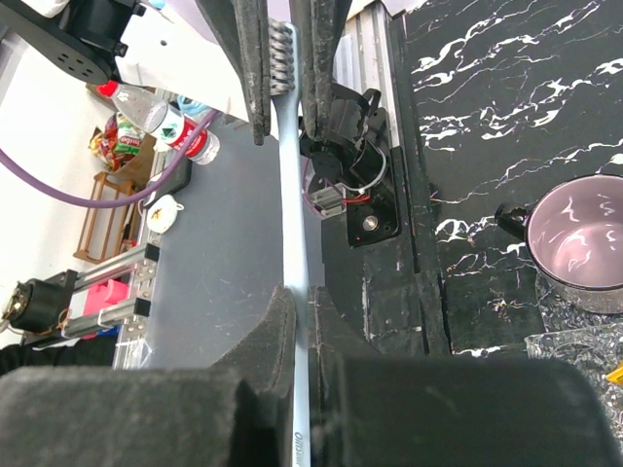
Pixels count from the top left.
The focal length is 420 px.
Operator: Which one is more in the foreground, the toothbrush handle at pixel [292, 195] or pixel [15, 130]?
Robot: The toothbrush handle at pixel [292, 195].
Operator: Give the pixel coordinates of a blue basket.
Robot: Not in frame.
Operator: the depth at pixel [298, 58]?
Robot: ~12 centimeters.
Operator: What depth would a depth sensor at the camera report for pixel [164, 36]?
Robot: ~41 centimeters.
